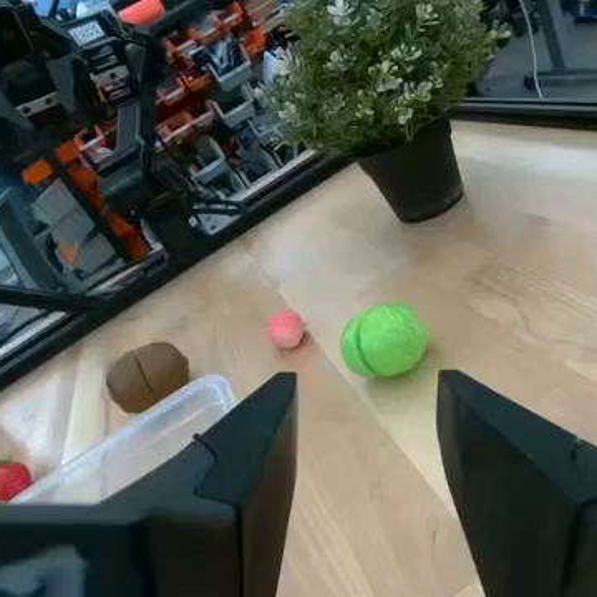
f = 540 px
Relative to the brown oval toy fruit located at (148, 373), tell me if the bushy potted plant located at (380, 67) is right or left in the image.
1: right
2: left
1
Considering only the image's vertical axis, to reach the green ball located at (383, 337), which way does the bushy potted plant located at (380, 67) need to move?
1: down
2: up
1
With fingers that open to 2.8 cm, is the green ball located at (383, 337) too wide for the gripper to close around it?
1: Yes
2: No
1
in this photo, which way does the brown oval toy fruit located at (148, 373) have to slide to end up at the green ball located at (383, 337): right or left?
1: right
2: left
1
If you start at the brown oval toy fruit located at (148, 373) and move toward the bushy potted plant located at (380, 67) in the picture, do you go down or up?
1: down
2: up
2
